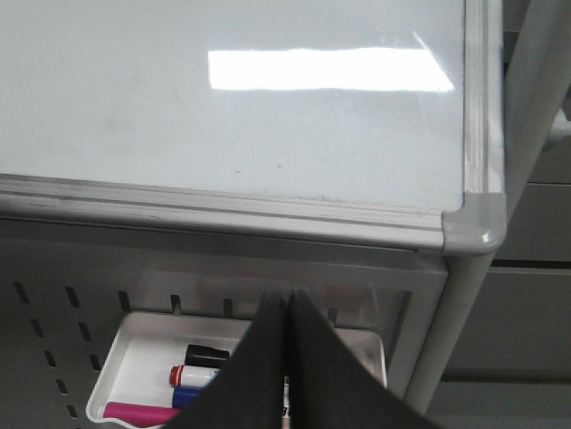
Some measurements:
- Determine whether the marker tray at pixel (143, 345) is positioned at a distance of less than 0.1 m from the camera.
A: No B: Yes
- A
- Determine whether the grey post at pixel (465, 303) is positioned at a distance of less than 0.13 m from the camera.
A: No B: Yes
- A
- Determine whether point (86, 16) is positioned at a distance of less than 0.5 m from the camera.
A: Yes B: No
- A
